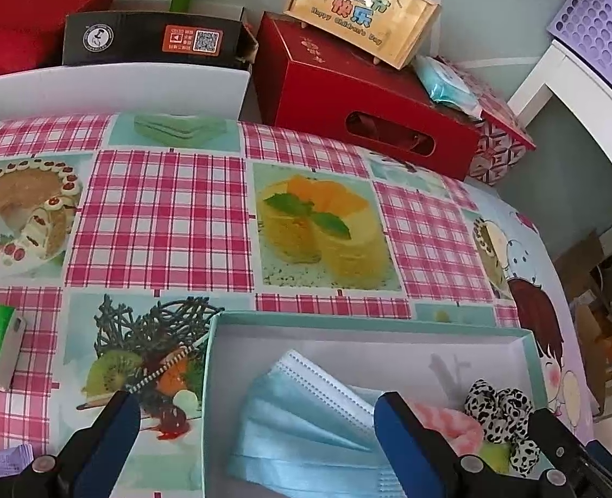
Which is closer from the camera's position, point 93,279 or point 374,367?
point 93,279

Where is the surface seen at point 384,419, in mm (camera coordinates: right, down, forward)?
(28, 55, 98)

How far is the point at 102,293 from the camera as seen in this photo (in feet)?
0.564

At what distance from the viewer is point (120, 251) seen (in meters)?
0.191

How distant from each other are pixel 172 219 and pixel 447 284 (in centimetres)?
23.7

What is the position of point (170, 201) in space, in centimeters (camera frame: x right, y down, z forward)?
(-9.6, -3.6, 22.6)

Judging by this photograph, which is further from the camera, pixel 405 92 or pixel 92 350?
pixel 405 92

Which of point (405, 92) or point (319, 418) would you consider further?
point (405, 92)

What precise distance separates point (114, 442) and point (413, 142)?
484 millimetres

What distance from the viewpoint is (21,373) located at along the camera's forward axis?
126mm

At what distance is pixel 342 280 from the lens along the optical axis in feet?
0.792

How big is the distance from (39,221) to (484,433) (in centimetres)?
34.9

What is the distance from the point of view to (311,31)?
45.2 centimetres

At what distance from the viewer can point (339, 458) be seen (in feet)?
0.427

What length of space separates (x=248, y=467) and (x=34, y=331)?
14.7cm

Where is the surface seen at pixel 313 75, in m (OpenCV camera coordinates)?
(0.016, -0.208, 0.361)

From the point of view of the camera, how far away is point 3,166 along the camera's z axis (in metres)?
0.187

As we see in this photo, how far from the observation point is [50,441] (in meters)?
0.114

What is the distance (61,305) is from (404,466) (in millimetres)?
196

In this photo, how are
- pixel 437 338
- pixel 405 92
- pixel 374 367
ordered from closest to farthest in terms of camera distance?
pixel 374 367, pixel 437 338, pixel 405 92

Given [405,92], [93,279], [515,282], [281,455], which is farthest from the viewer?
[405,92]

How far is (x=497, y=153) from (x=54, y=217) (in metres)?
0.696

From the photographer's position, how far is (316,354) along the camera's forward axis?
0.197 meters
